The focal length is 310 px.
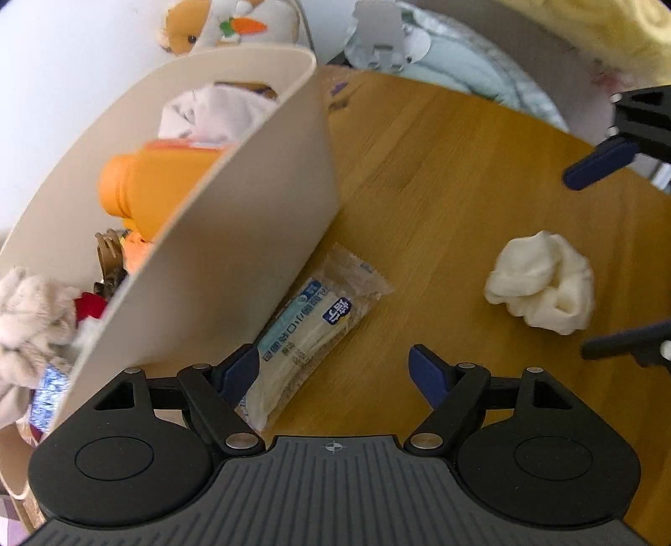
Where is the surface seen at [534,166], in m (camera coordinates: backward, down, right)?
(-0.214, -0.096, 0.171)

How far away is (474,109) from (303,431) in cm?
31.7

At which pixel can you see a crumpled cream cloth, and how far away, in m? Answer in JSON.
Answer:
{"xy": [543, 282], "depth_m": 0.131}

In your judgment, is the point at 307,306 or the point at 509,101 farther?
the point at 509,101

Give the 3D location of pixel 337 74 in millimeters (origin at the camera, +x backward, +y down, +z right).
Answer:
(-330, -255, 4)

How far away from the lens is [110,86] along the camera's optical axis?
247mm

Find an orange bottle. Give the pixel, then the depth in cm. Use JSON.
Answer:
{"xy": [147, 185], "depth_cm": 12.9}

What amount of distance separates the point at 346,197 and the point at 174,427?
8.03 inches

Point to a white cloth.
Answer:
(210, 114)

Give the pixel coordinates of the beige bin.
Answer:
(235,235)

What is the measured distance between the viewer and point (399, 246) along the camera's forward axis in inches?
8.28

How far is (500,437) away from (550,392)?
0.031m

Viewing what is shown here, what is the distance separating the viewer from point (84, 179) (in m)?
0.197

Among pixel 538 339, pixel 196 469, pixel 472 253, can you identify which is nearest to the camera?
pixel 196 469

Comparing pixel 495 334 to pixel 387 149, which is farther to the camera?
pixel 387 149

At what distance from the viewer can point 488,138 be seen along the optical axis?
23.8 cm

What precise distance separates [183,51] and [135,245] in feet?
0.892

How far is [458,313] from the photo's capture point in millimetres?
184

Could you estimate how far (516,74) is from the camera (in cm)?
37.5

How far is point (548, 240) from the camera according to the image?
137 mm

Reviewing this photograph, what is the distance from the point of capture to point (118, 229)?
0.237m
